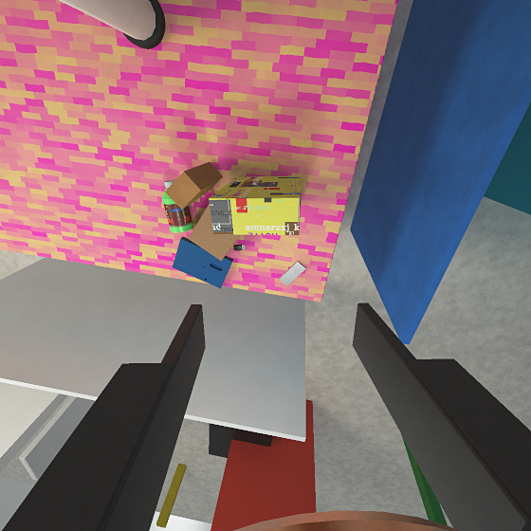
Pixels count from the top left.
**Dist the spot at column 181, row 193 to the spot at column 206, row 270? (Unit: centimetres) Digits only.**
29

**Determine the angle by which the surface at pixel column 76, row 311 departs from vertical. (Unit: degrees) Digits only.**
0

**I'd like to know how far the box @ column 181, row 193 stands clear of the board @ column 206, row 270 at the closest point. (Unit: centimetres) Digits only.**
15

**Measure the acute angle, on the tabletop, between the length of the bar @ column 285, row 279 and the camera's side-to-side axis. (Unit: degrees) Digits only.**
50

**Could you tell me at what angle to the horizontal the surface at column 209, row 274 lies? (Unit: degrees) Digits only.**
1

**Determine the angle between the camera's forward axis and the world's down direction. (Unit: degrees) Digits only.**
29

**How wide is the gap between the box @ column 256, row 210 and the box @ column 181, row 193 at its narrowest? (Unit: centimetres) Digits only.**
4

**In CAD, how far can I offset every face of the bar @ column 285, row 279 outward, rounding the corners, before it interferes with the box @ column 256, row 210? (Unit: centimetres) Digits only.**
16

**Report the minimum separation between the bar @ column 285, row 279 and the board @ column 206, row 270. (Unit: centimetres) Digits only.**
14

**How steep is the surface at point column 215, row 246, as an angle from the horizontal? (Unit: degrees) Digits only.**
0

